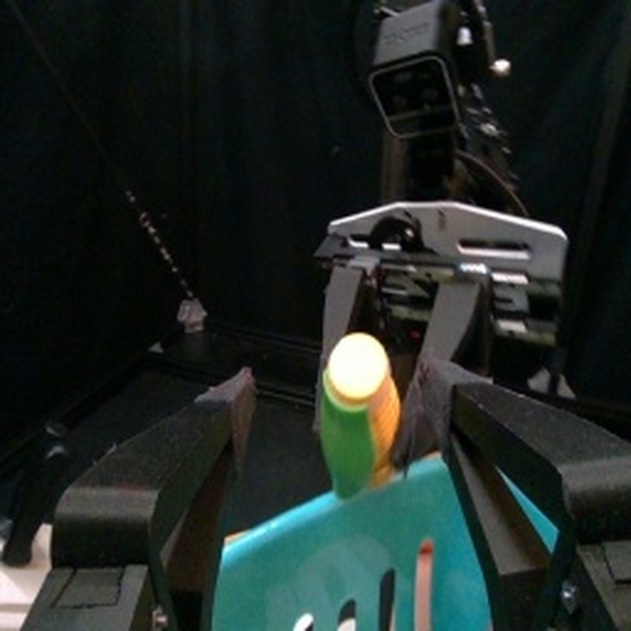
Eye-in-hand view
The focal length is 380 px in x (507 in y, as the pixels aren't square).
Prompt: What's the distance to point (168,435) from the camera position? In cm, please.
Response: 9.9

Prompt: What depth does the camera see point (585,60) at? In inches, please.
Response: 25.4

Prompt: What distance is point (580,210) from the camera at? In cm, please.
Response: 67.1

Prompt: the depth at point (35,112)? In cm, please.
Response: 54.3

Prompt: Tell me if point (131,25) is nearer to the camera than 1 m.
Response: Yes.

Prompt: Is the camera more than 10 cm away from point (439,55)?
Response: Yes.

